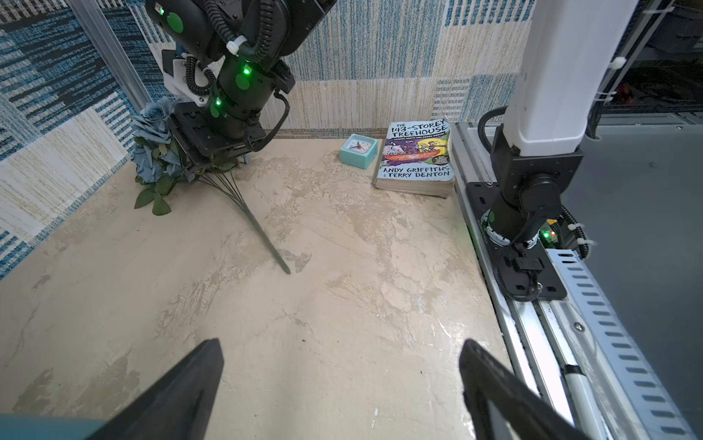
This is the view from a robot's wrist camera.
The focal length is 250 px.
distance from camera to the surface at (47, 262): 39.1 centimetres
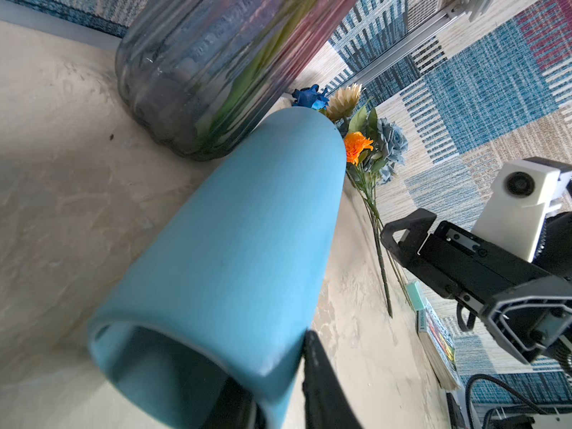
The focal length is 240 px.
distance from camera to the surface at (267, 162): 12.6 centimetres
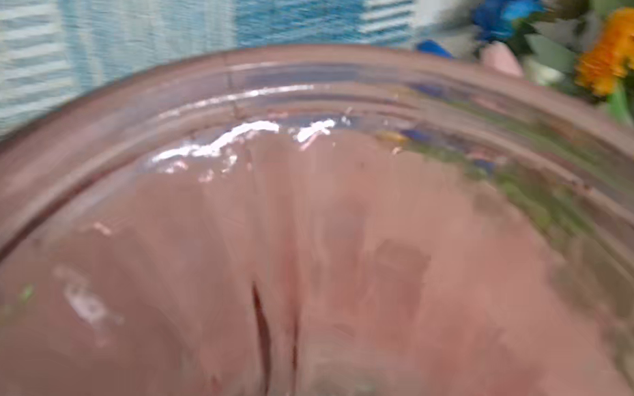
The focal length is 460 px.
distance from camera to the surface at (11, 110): 35.1 centimetres
